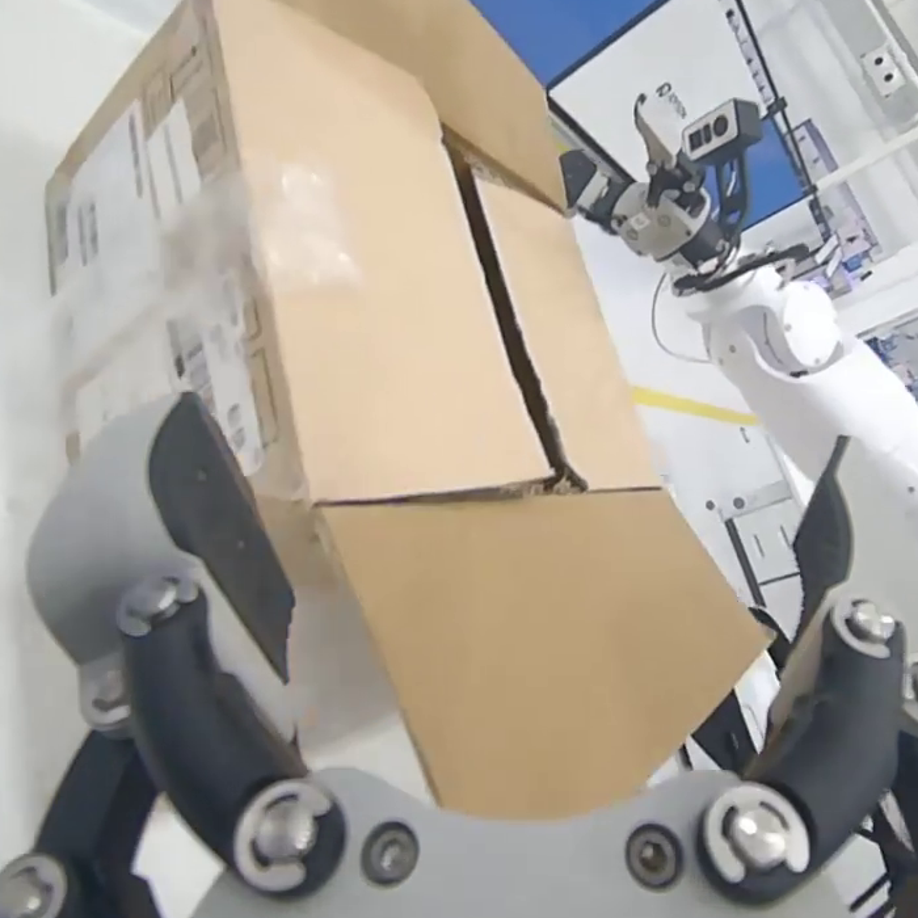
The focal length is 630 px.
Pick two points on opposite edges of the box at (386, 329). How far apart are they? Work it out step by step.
Real size ~ 42.8 cm
Endpoints: (125, 77), (740, 672)
Apparent size = sqrt((740 - 125)**2 + (672 - 77)**2) = 856 px
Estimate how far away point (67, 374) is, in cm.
29.4
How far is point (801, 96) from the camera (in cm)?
577.3
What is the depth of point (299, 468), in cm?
19.6
